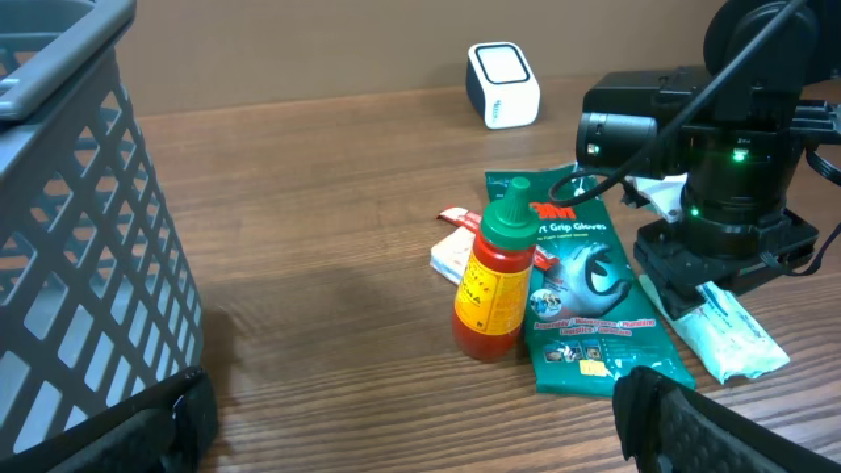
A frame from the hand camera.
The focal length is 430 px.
If the packet at 597,335 were slid sideways to the nearer side edge of the photo, which edge would it reach, right or left?
A: right B: left
A
If this photo were turned upside down, which would then appear higher in it: the green lid or the sauce bottle at 492,296?
A: the green lid B: the sauce bottle
B
